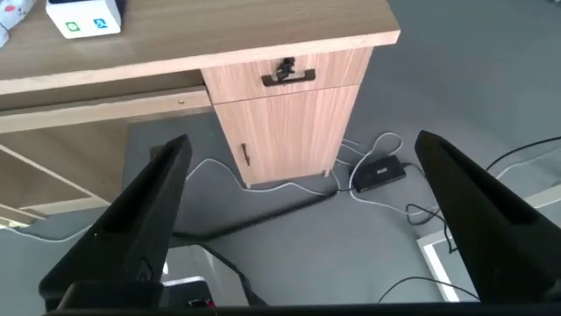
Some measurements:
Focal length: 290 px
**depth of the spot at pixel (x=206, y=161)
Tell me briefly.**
The depth of the spot at pixel (x=206, y=161) is 110.0 centimetres.

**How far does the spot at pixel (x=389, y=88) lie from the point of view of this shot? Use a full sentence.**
In this image, the depth of the spot at pixel (x=389, y=88) is roughly 133.2 centimetres.

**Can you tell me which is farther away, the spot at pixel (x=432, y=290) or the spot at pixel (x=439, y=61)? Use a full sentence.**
Comparing how far the spot at pixel (x=432, y=290) and the spot at pixel (x=439, y=61) are from the camera, the farther is the spot at pixel (x=439, y=61).

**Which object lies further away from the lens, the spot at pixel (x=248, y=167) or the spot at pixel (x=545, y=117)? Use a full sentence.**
In terms of distance to the camera, between the spot at pixel (x=248, y=167) and the spot at pixel (x=545, y=117) the larger belongs to the spot at pixel (x=545, y=117).

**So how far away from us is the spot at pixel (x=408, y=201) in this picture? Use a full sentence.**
The range from the camera to the spot at pixel (x=408, y=201) is 113.7 centimetres.

